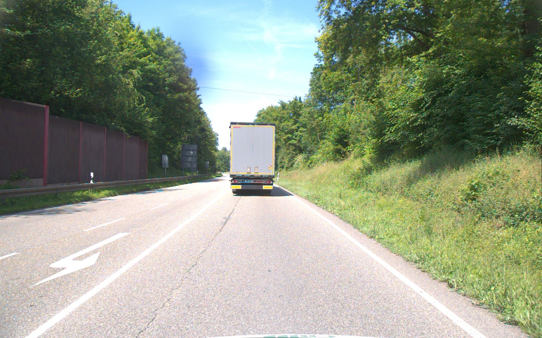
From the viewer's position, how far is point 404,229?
9.96m

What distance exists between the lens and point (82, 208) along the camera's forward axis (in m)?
17.5

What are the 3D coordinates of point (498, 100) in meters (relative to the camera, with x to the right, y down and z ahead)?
(7.13, -2.02, 14.57)

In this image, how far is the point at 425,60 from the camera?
20993 mm

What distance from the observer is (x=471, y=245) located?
29.5ft

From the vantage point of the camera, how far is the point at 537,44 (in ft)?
42.3

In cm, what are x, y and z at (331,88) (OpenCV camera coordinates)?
(727, -967, 5903)

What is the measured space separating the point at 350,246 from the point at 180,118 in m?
49.8

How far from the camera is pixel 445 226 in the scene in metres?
10.7

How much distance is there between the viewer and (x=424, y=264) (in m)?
7.19

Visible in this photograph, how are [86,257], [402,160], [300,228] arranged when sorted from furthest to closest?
[402,160]
[300,228]
[86,257]

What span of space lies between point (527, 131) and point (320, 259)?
358 inches

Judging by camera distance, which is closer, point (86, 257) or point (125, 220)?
point (86, 257)

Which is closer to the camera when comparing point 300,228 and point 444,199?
point 300,228

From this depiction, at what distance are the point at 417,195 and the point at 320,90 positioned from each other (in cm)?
4932

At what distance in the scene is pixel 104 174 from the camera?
102ft

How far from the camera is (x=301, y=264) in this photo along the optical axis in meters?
7.26

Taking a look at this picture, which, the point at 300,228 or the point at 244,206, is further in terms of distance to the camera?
the point at 244,206

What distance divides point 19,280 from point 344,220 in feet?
29.3

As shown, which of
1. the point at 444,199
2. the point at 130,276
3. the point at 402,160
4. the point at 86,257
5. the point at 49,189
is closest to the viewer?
the point at 130,276

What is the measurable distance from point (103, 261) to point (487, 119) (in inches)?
482

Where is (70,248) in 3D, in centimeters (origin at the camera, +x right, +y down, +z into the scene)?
(-384, 148, 857)

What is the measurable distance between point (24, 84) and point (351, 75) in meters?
48.5
